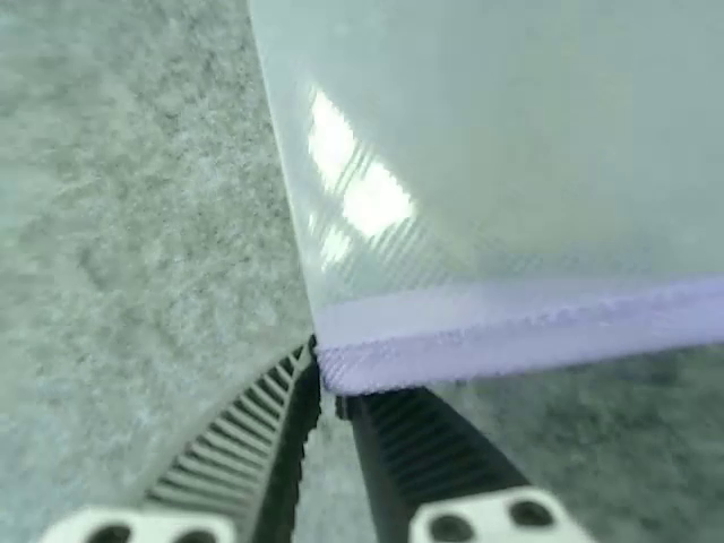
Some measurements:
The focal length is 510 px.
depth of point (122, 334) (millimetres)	162
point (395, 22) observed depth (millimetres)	146
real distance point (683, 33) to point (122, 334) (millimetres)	185
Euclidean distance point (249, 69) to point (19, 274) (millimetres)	97
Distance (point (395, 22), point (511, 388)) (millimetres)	112
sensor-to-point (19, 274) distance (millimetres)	162
